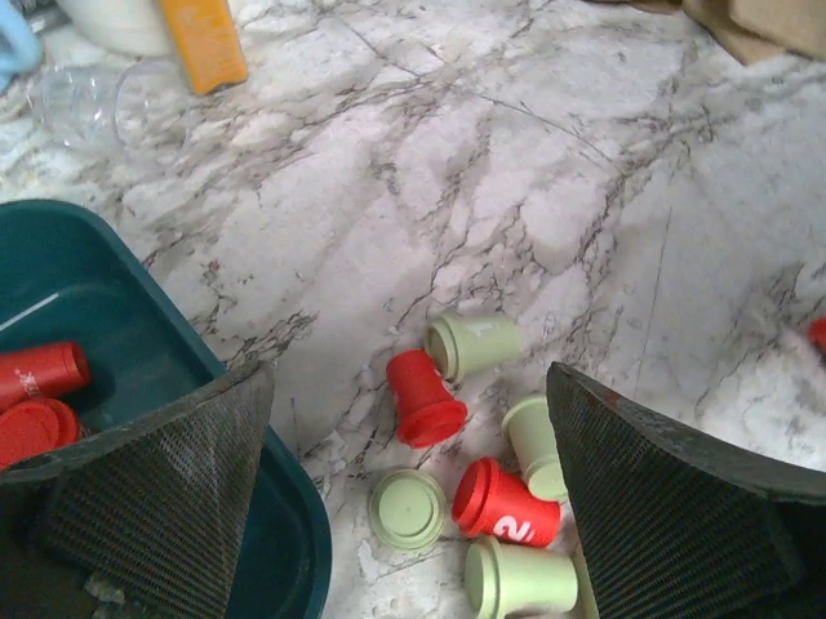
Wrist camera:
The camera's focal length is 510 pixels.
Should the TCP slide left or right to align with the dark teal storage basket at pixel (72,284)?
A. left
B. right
A

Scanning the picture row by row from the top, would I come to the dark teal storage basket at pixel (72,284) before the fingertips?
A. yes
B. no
A

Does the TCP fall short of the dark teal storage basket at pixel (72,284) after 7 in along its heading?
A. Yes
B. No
B

